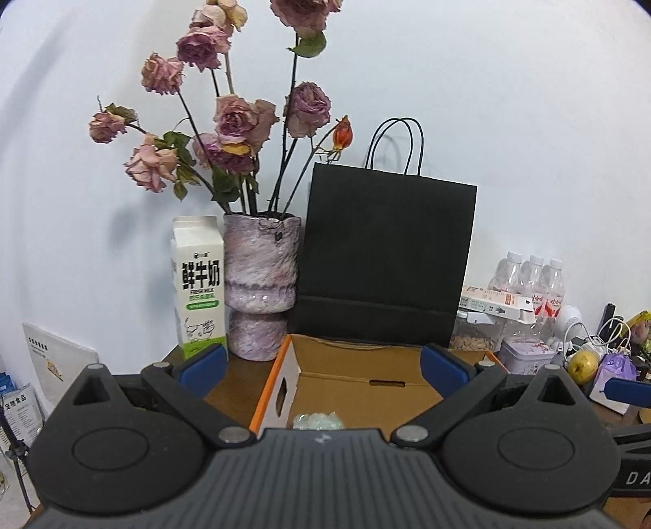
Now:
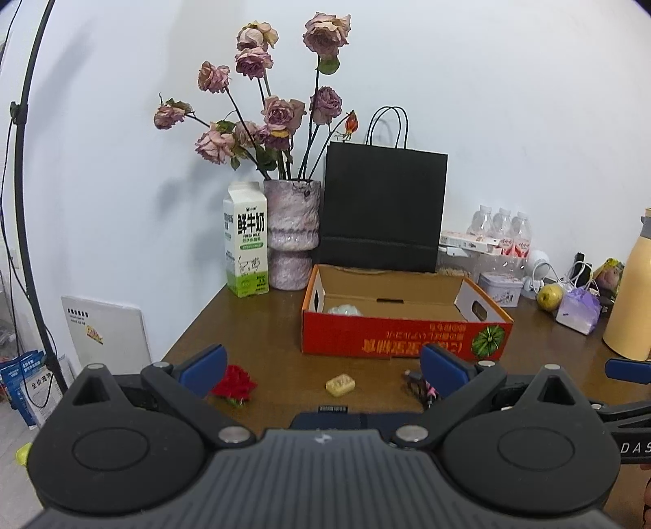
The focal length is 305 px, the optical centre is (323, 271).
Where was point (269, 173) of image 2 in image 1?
[230, 205]
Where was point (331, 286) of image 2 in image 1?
[309, 362]
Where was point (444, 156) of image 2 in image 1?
[472, 187]
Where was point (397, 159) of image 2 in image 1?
[406, 190]
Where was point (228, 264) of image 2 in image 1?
[177, 324]
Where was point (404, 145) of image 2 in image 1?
[417, 172]
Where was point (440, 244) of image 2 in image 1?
[459, 308]
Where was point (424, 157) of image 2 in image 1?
[444, 188]
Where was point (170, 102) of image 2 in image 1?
[110, 107]
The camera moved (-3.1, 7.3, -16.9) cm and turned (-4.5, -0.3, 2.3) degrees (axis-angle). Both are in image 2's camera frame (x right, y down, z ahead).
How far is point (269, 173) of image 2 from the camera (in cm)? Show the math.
In image 1: (230, 205)
Lens distortion: small
Corrected for the turn = (230, 205) rotated by (4.5, 0.3, -2.3) degrees = (227, 183)
Shift in x = 227 - 269 = -42 px
Pixels from centre = 227 - 323 = -96 px
Depth = (focal length * move right - pixels from centre * move ahead) / shift = (305 * (-3.1) - (-96) * (-16.9)) / (-42) = (-945.5 - 1622.4) / (-42) = -2567.9 / (-42) = 61.1 cm
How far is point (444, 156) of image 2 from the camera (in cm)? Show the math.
In image 1: (472, 187)
Lens distortion: too large to triangulate
Depth: about 55.1 cm
